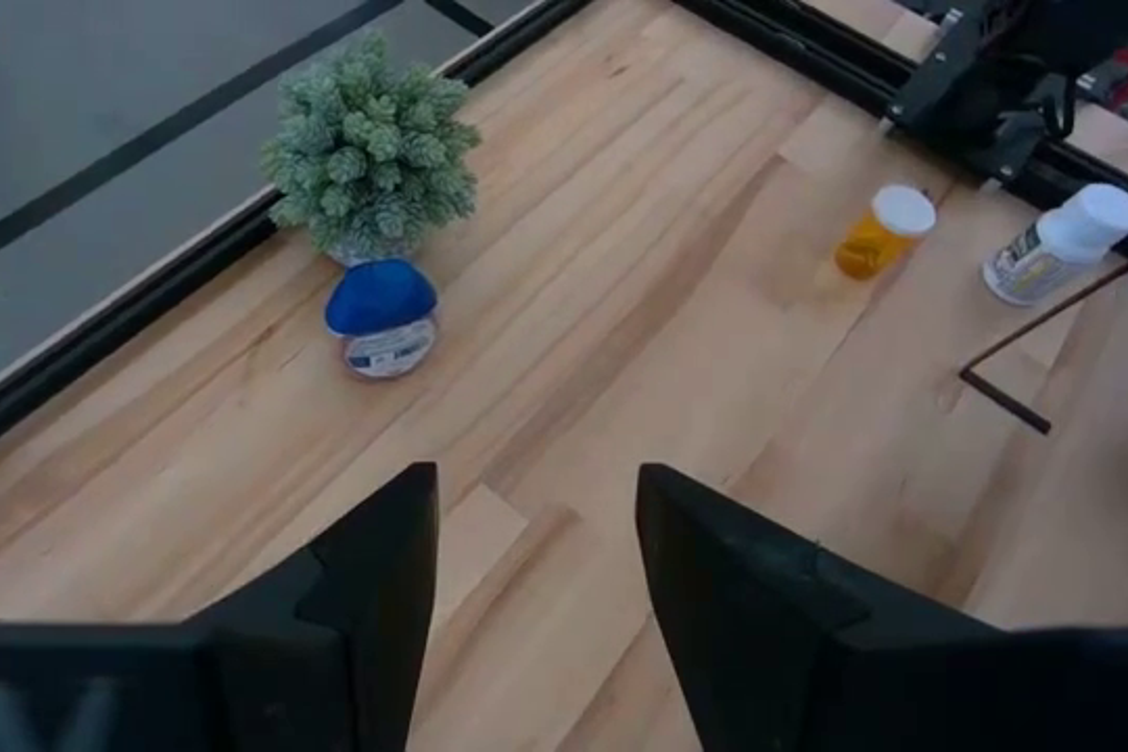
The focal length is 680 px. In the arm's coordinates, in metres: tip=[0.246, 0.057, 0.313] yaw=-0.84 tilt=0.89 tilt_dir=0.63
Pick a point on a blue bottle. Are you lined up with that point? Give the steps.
Blue bottle: pixel (379, 314)
Spot straight below the gripper: (437, 705)
Error right in the image ≈ -0.047 m
Error up in the image ≈ 0.205 m
Image right, in the arm's axes = (cos(yaw), sin(yaw)) = (cos(-0.84), sin(-0.84)) = (0.667, -0.745)
Image up, in the arm's axes = (-sin(yaw), cos(yaw)) = (0.745, 0.667)
Move = error right · image right + error up · image up = -0.047 · (0.667, -0.745) + 0.205 · (0.745, 0.667) = (0.121, 0.172) m
New position = tip + move = (0.246, 0.057) + (0.121, 0.172) = (0.367, 0.229) m
Length of the move = √(0.121² + 0.172²) = 0.210 m
Lined up (within 0.02 m)? 0.210 ≥ 0.02, so no
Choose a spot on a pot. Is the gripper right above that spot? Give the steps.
Pot: pixel (370, 253)
Spot straight below the gripper: (437, 705)
Error right in the image ≈ -0.058 m
Error up in the image ≈ 0.265 m
Image right, in the arm's axes = (cos(yaw), sin(yaw)) = (cos(-0.84), sin(-0.84)) = (0.667, -0.745)
Image up, in the arm's axes = (-sin(yaw), cos(yaw)) = (0.745, 0.667)
Move = error right · image right + error up · image up = -0.058 · (0.667, -0.745) + 0.265 · (0.745, 0.667) = (0.159, 0.220) m
New position = tip + move = (0.246, 0.057) + (0.159, 0.220) = (0.405, 0.277) m
Length of the move = √(0.159² + 0.220²) = 0.271 m
Lined up (within 0.02 m)? 0.271 ≥ 0.02, so no
